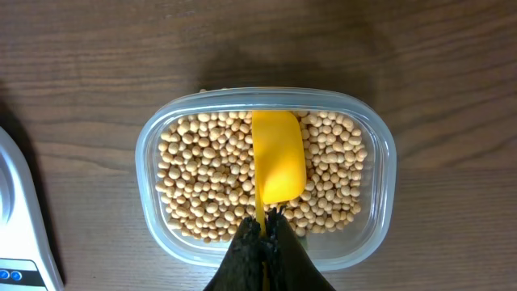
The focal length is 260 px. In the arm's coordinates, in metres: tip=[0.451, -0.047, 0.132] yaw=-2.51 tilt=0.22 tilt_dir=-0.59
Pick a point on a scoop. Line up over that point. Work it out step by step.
Scoop: at (279, 154)
Spot straight below the gripper: (264, 179)
Offset right in the picture ≈ 0.008 m
Offset up in the picture ≈ 0.015 m
Picture right, in the arm's axes = (cos(yaw), sin(yaw)) = (cos(-2.51), sin(-2.51)) = (-0.807, -0.590)
Picture up, in the arm's axes = (-sin(yaw), cos(yaw)) = (0.590, -0.807)
Move = offset right * picture right + offset up * picture up = 0.008 * (-0.807, -0.590) + 0.015 * (0.590, -0.807) = (0.002, -0.017) m
New position = tip + move = (0.451, -0.047) + (0.002, -0.017) = (0.453, -0.064) m
Length of the move = sqrt(0.002^2 + (-0.017)^2) = 0.017 m
Lined up before the move (within 0.02 m)? 0.017 < 0.02, so yes
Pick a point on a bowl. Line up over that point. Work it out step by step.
Bowl: at (338, 249)
Spot straight below the gripper: (264, 179)
Offset right in the picture ≈ 0.050 m
Offset up in the picture ≈ -0.052 m
Picture right, in the arm's axes = (cos(yaw), sin(yaw)) = (cos(-2.51), sin(-2.51)) = (-0.807, -0.590)
Picture up, in the arm's axes = (-sin(yaw), cos(yaw)) = (0.590, -0.807)
Move = offset right * picture right + offset up * picture up = 0.050 * (-0.807, -0.590) + (-0.052) * (0.590, -0.807) = (-0.071, 0.012) m
New position = tip + move = (0.451, -0.047) + (-0.071, 0.012) = (0.380, -0.035) m
Length of the move = sqrt((-0.071)^2 + 0.012^2) = 0.072 m
Lined up before the move (within 0.02 m)? 0.072 >= 0.02, so no
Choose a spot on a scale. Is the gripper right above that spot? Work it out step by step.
Scale: at (29, 274)
Spot straight below the gripper: (264, 179)
Offset right in the picture ≈ -0.250 m
Offset up in the picture ≈ -0.140 m
Picture right, in the arm's axes = (cos(yaw), sin(yaw)) = (cos(-2.51), sin(-2.51)) = (-0.807, -0.590)
Picture up, in the arm's axes = (-sin(yaw), cos(yaw)) = (0.590, -0.807)
Move = offset right * picture right + offset up * picture up = -0.250 * (-0.807, -0.590) + (-0.140) * (0.590, -0.807) = (0.119, 0.260) m
New position = tip + move = (0.451, -0.047) + (0.119, 0.260) = (0.570, 0.213) m
Length of the move = sqrt(0.119^2 + 0.260^2) = 0.286 m
Lined up (within 0.02 m)? 0.286 >= 0.02, so no
